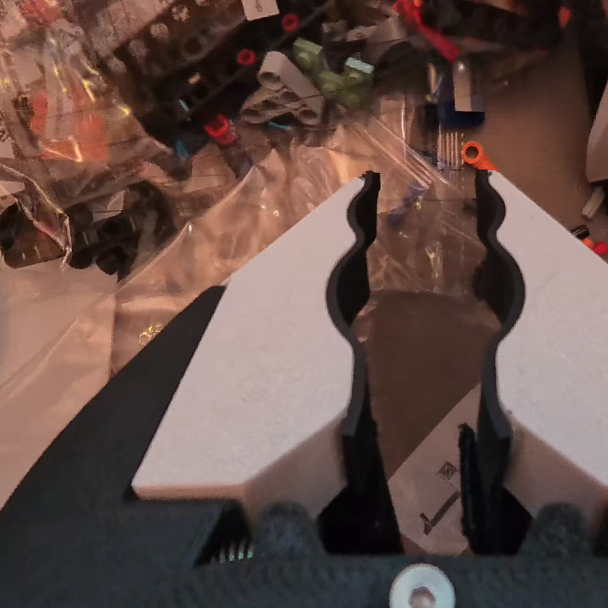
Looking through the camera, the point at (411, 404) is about 20.1 centimeters away.
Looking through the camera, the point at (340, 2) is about 13.7 centimeters away.
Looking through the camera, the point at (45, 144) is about 18.0 centimeters away.
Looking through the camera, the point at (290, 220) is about 18.3 centimeters away.
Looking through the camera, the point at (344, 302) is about 10.1 centimeters away.
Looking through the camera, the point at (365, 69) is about 14.3 centimeters away.
